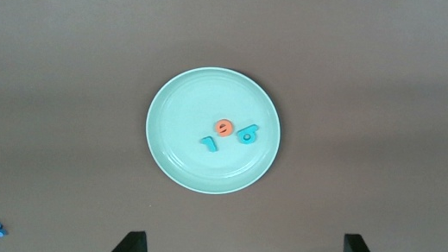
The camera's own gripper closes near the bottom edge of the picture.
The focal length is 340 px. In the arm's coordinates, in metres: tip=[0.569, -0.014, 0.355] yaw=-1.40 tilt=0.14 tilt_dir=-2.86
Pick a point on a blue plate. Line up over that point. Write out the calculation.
Blue plate: pixel (213, 124)
Where the gripper would land: (257, 101)
Offset right in the picture ≈ -0.068 m
Offset up in the picture ≈ -0.037 m
Picture right, in the arm's axes = (cos(yaw), sin(yaw)) = (cos(-1.40), sin(-1.40)) = (0.170, -0.985)
Picture up, in the arm's axes = (-sin(yaw), cos(yaw)) = (0.985, 0.170)
Move = offset right × picture right + offset up × picture up = -0.068 × (0.170, -0.985) + (-0.037) × (0.985, 0.170) = (-0.048, 0.061) m
Goal = tip + move = (0.569, -0.014) + (-0.048, 0.061) = (0.521, 0.047) m
Distance to move = √((-0.048)² + 0.061²) = 0.078 m
Already lined up (within 0.02 m)? 0.078 ≥ 0.02, so no
